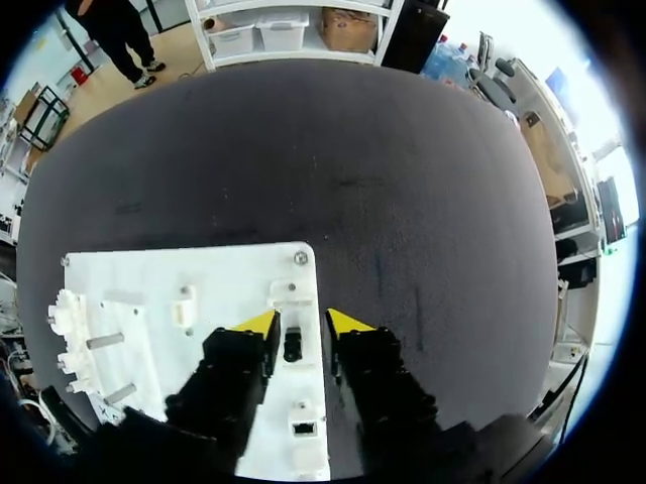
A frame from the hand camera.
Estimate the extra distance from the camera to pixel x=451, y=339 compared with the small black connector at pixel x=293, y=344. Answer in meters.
0.05 meters
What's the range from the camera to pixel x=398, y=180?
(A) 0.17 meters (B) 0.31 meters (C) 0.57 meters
A
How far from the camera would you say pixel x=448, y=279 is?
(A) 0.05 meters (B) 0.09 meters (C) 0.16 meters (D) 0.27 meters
C
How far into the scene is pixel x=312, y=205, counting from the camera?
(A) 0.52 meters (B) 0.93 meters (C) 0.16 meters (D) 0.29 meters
C
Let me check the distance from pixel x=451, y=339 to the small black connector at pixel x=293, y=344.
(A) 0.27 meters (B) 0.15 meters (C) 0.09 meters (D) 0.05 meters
B
